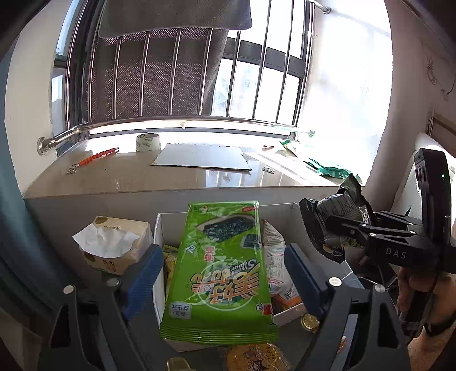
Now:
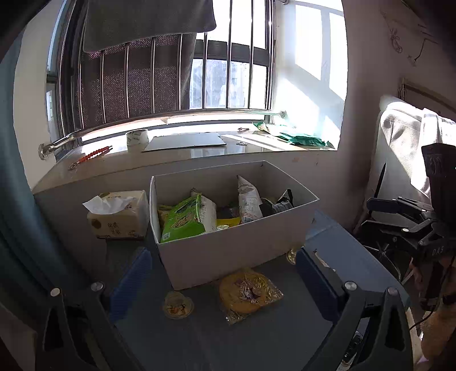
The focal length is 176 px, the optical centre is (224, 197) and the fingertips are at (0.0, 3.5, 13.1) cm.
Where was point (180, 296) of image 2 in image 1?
[184, 364]
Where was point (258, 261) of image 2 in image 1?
[271, 328]
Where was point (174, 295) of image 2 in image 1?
[177, 362]
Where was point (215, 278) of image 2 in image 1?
[223, 344]
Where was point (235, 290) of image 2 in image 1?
[244, 361]
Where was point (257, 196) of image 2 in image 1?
[285, 253]
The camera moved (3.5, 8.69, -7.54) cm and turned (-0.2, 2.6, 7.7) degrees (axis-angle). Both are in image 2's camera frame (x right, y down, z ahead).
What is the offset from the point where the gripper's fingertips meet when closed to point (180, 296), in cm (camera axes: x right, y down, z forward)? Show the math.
Same point in image 1: (184, 364)
Lens distortion: too large to triangulate
Depth ≈ 22.6 cm
Right of the camera ≈ -6.5 cm
Down from the camera ≈ 14.6 cm
Offset = (right, down, depth) - fingertips = (-6.5, 14.6, 22.6) - (0.0, 3.5, 13.1) = (-6.5, 11.1, 9.5) cm
Between the fingers? no
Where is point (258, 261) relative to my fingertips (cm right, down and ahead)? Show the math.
Same point in image 1: (271, 328)
Lens distortion: too large to triangulate
Depth ≈ 30.4 cm
Right of the camera ≈ 6.1 cm
Down from the camera ≈ 11.7 cm
Offset = (right, down, depth) - fingertips = (6.1, 11.7, 30.4) - (0.0, 3.5, 13.1) = (6.1, 8.2, 17.3) cm
Between the fingers? no
